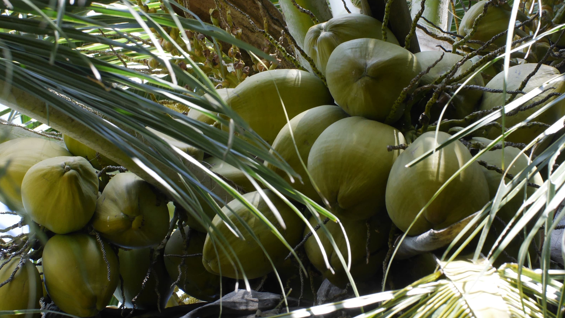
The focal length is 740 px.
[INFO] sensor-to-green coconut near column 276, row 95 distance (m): 1.57
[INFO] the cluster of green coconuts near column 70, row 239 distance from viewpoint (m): 1.52
